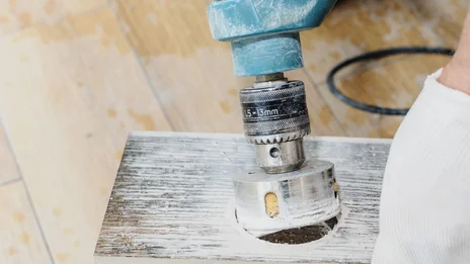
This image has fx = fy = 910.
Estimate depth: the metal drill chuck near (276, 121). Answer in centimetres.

56.1

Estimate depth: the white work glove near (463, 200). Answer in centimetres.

52.1

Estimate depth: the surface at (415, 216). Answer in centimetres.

53.1

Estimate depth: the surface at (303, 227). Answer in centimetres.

59.3

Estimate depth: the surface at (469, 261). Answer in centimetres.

54.0

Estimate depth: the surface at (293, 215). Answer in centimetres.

57.3

